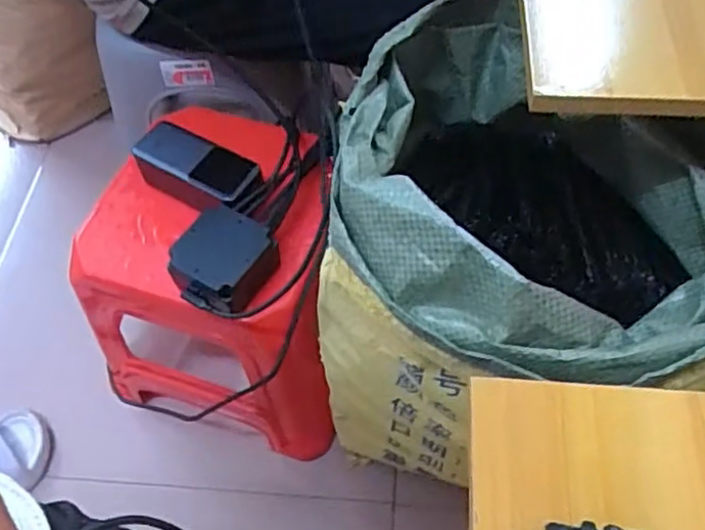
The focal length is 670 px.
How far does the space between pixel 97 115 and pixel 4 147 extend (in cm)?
14.9

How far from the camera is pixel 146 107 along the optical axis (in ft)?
2.92

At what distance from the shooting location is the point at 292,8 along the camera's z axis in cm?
71.1

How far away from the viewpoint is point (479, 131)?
0.68 metres

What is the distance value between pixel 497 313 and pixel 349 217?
12.8 centimetres

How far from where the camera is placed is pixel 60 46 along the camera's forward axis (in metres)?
0.93

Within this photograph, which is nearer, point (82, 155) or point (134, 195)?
point (134, 195)

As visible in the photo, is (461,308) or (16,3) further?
(16,3)

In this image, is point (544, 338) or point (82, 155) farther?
point (82, 155)

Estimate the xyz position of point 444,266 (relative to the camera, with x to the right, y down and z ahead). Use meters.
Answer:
(0.063, 0.001, 0.457)

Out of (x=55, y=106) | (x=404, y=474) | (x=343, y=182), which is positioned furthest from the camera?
(x=55, y=106)

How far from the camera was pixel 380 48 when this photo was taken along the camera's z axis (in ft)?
1.86

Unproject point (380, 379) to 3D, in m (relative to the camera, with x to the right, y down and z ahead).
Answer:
(0.027, 0.108, 0.638)

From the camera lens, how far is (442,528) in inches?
31.02

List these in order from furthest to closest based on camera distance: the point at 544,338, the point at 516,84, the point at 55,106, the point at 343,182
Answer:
1. the point at 55,106
2. the point at 516,84
3. the point at 343,182
4. the point at 544,338

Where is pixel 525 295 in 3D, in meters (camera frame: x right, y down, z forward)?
(0.111, 0.019, 0.430)

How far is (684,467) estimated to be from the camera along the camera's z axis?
30.3 centimetres

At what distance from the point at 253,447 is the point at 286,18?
50.5 cm

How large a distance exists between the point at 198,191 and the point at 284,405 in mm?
257

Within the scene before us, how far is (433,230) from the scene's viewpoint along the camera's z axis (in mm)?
452

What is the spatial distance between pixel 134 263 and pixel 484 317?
0.37m

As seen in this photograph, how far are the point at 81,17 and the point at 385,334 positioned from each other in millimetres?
647

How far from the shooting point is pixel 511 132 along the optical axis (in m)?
0.67
